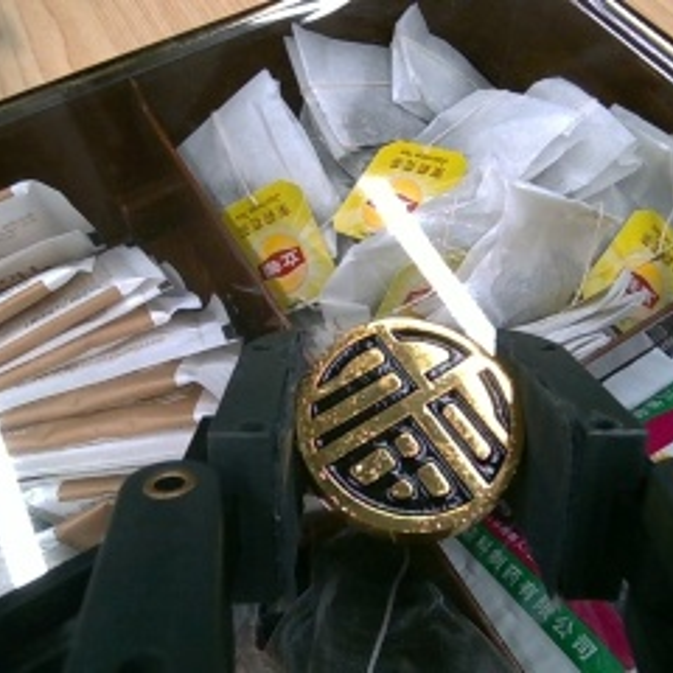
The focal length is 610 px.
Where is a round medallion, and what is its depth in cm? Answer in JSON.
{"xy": [408, 427], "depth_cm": 8.8}
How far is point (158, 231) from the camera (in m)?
0.186
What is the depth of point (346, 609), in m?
0.103
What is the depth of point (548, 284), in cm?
15.0
